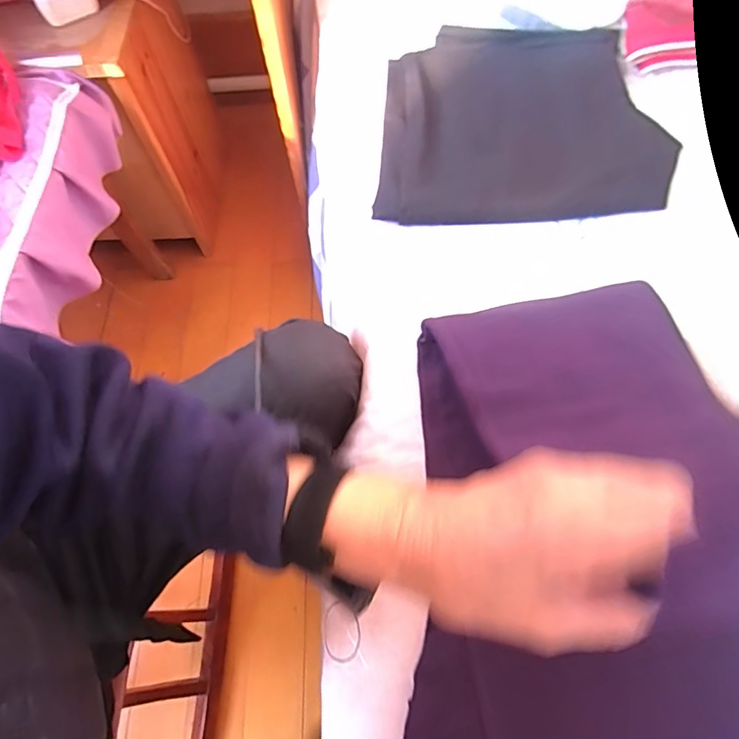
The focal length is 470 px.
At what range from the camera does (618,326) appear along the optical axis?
13.71 inches

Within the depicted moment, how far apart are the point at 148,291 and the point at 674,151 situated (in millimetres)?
981

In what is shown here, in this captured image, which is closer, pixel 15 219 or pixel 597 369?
pixel 597 369

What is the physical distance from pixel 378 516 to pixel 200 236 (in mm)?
946

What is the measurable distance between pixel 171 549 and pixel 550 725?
13.10 inches

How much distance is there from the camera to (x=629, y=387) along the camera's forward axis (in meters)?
0.322

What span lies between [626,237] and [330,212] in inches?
19.61

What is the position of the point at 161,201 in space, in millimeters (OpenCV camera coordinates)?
(-403, -326, 906)

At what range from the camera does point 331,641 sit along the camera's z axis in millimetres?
385

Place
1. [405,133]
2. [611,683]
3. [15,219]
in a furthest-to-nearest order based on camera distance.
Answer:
[15,219] > [405,133] > [611,683]

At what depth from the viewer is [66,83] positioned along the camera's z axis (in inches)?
26.45

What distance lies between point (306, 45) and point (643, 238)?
0.677 meters

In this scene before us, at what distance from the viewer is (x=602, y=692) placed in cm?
31.8

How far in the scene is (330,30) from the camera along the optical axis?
28.03 inches

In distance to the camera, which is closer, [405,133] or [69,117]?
[405,133]

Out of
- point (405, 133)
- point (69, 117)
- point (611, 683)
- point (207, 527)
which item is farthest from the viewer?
point (69, 117)

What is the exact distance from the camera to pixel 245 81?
1228 millimetres

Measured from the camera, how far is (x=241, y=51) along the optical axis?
3.867ft

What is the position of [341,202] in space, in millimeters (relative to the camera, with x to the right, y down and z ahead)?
(-51, -307, 859)

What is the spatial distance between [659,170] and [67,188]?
28.43 inches

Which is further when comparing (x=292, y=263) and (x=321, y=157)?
(x=292, y=263)

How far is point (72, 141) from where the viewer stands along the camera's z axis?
0.660 m

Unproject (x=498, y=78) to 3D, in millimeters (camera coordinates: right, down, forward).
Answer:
(143, -323, 518)
